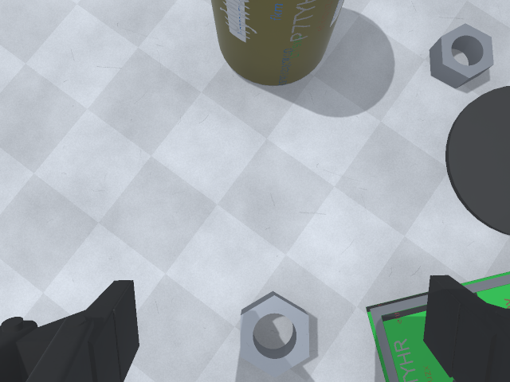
By how much, and which way, is the nut @ [282, 354] off to the side of the gripper? [mm] -> Close to 8 mm to the right.
By how much, and which way, is the nut @ [469, 47] off to the side of the gripper? [mm] -> Close to 135 mm to the right.
By how much, and which way, is the point at [438, 373] off to the side of the gripper? [mm] -> Close to 89 mm to the right.
By how much, and which way, is the point at [236, 376] off to the side of the gripper? [mm] -> Close to 19 mm to the left.
By how much, and which way, is the point at [410, 257] off to the side of the gripper? [mm] -> Close to 91 mm to the right.
Quick check: fingertips to the nut @ [282, 354], along the approach axis, how far? [mm] -> Close to 79 mm.
